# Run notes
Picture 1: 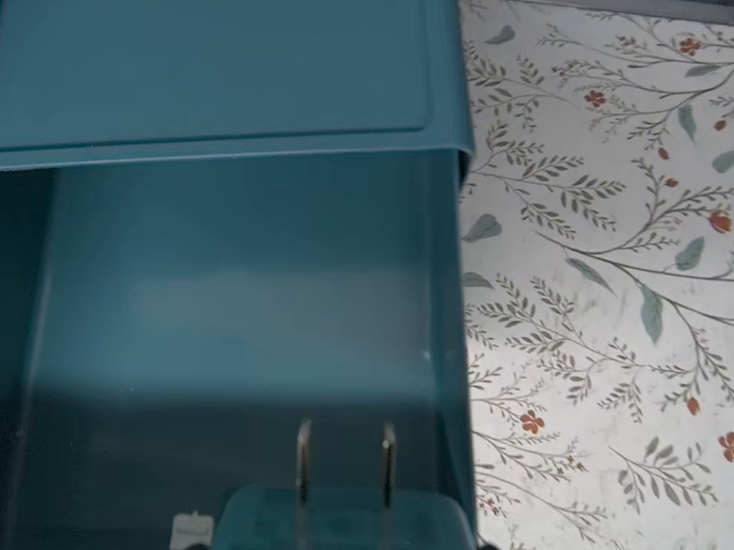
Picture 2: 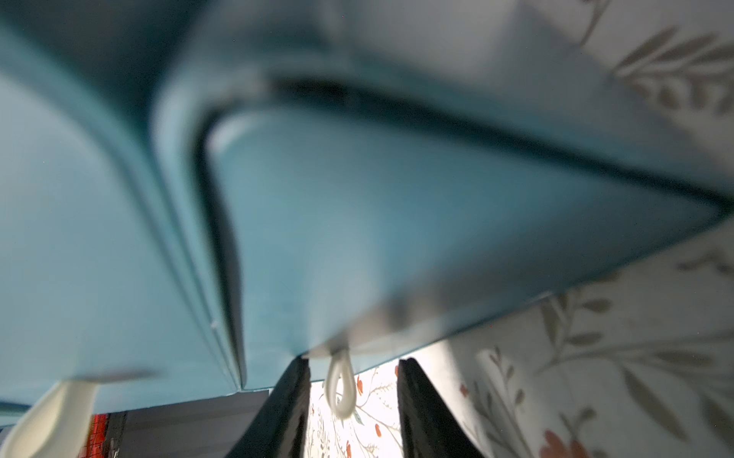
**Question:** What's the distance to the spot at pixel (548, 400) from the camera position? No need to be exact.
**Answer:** It's 6 centimeters away.

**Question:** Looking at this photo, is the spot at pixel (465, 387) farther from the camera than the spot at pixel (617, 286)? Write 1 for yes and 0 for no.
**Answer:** 1

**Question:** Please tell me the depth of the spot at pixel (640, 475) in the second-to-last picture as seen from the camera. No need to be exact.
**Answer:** Maybe 35 centimeters.

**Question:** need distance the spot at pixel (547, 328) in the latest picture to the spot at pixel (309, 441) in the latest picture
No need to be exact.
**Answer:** About 31 centimeters.

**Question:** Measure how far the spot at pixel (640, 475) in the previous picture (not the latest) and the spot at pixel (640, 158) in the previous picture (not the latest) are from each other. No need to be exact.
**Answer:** Approximately 22 centimeters.

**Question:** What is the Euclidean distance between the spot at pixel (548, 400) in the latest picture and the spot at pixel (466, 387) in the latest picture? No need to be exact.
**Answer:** The distance is about 3 centimeters.

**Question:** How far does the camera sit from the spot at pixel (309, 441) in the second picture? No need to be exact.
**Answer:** Close to 28 centimeters.

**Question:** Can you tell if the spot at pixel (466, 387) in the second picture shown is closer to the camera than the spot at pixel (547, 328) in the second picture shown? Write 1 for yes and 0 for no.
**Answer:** 0

